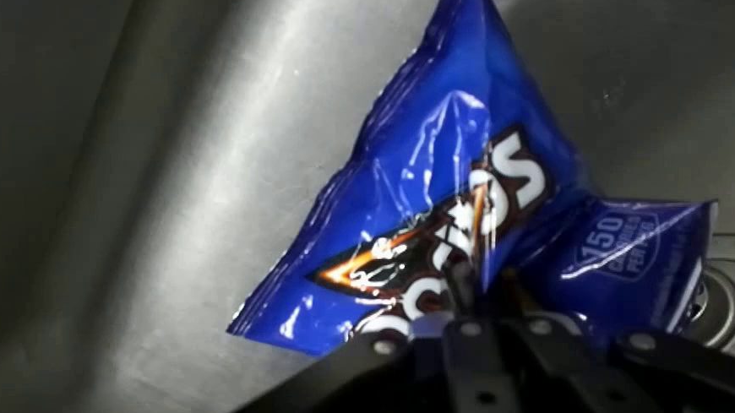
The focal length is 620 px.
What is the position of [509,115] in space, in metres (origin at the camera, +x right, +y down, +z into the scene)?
(0.033, -0.021, 0.145)

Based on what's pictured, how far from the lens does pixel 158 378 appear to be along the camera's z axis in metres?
0.306

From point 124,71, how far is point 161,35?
0.80 inches

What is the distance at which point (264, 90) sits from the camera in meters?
0.259

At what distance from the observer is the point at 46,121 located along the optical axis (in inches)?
8.34

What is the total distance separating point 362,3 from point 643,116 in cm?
12.0

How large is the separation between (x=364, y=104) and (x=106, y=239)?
130 mm

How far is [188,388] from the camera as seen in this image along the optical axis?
1.012ft

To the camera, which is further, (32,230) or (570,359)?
(32,230)

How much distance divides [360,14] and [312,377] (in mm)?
174

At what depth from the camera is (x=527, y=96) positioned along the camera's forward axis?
14.8 cm

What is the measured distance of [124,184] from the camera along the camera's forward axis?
267mm

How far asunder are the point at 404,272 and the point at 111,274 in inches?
7.25

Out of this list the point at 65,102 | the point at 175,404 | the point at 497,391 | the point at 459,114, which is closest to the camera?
the point at 497,391

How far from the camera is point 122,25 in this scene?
225 millimetres

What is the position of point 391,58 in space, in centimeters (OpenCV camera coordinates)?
(1.0, -5.9, 25.0)

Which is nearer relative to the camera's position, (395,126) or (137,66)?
(395,126)

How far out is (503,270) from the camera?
152 mm

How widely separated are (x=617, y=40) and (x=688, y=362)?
6.44 inches

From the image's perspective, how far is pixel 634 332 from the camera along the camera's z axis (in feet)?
0.389

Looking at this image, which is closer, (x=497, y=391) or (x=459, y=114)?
(x=497, y=391)

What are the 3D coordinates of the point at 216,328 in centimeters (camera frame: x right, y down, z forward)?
(-7.4, 6.0, 29.9)

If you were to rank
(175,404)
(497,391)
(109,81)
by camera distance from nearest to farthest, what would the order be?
(497,391), (109,81), (175,404)
